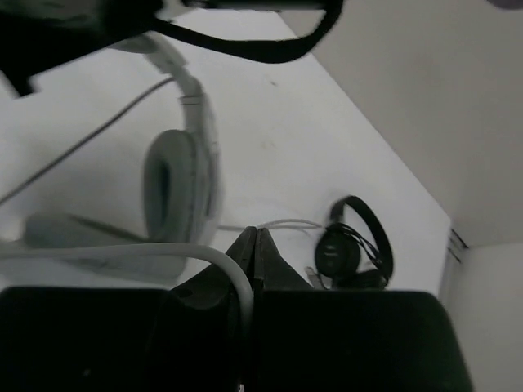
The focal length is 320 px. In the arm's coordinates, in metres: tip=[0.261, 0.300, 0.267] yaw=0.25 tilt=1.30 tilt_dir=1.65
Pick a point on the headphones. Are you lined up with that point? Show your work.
Headphones: at (340, 245)
Where the gripper would land, going straight down: (150, 281)
Error right in the picture ≈ 0.252 m
Error up in the picture ≈ 0.066 m
Picture right, in the arm's axes = (cos(yaw), sin(yaw)) = (cos(0.25), sin(0.25)) = (0.969, 0.247)
Picture up, in the arm's axes = (-sin(yaw), cos(yaw)) = (-0.247, 0.969)
Move = error right · picture right + error up · picture up = 0.252 · (0.969, 0.247) + 0.066 · (-0.247, 0.969) = (0.228, 0.126) m
New position = tip + move = (0.261, 0.300) + (0.228, 0.126) = (0.489, 0.426) m
Length of the move = √(0.228² + 0.126²) = 0.260 m
Lined up (within 0.02 m)? 0.260 ≥ 0.02, so no
